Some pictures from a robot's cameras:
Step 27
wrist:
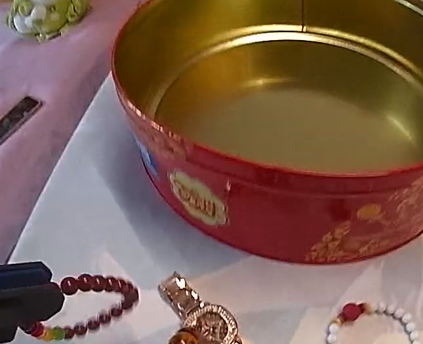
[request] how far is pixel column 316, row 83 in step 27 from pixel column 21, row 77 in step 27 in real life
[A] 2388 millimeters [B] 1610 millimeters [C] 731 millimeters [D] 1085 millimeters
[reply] C
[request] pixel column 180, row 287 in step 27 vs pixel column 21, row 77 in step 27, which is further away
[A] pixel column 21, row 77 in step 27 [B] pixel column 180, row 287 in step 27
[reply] A
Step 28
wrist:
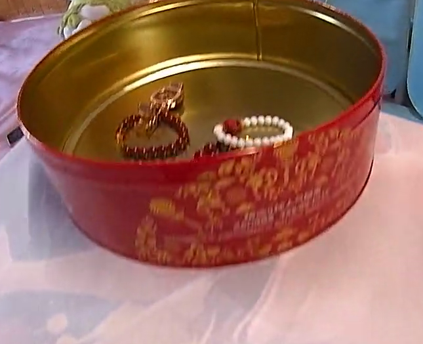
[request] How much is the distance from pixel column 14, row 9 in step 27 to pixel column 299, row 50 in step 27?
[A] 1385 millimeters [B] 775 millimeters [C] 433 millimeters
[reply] B
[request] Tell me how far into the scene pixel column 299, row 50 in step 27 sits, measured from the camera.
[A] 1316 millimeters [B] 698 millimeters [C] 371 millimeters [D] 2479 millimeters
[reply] C
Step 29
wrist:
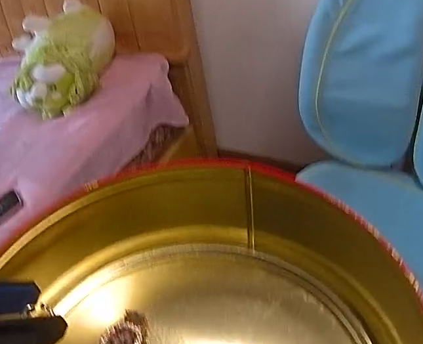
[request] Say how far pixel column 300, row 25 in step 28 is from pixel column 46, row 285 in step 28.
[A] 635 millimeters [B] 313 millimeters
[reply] B
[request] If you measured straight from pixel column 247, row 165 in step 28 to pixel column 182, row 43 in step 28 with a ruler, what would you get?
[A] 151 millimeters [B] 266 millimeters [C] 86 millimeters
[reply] B
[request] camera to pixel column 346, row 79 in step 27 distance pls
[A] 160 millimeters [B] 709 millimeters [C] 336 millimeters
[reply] C
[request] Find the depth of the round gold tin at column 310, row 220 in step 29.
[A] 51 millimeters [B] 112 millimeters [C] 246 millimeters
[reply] C
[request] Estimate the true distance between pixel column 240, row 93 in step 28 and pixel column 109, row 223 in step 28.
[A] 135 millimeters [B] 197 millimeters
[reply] B
